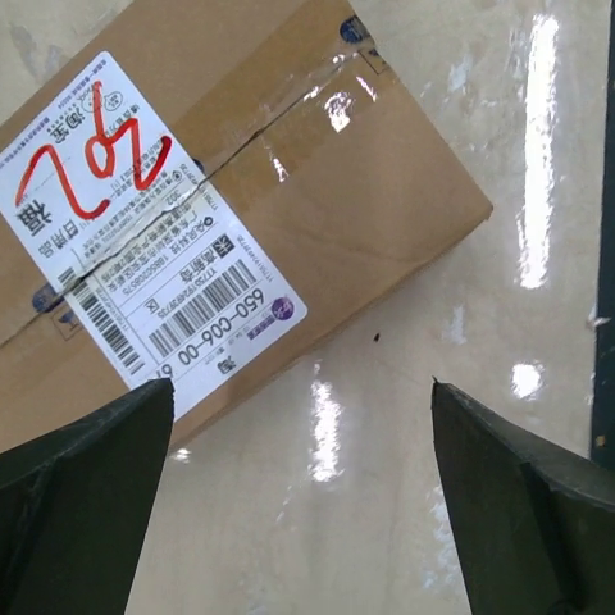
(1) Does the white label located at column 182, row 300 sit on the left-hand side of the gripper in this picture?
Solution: Yes.
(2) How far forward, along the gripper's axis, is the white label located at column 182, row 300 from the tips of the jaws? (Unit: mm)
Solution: About 49 mm.
